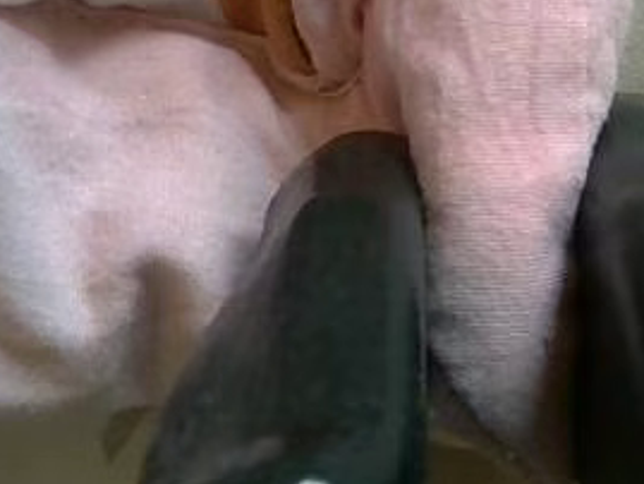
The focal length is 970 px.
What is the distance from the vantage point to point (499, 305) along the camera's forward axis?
7.4cm

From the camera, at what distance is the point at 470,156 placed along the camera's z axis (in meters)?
0.074

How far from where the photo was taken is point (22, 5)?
0.341 feet

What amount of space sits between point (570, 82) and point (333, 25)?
0.114 feet

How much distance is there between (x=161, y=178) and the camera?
97 millimetres

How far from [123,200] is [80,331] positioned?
13mm

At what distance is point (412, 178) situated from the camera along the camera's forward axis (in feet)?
0.251

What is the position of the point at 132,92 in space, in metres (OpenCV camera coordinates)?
(-0.021, -0.017, 0.107)

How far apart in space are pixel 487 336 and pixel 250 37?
0.173 feet

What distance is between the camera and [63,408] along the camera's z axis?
0.102m

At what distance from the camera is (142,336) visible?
99mm

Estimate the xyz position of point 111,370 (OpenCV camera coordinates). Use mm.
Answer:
(-20, 12, 99)

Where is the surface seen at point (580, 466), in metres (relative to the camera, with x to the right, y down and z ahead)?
(0.021, 0.018, 0.077)

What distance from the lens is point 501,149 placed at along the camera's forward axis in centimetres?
7.5

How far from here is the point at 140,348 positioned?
10.0 centimetres
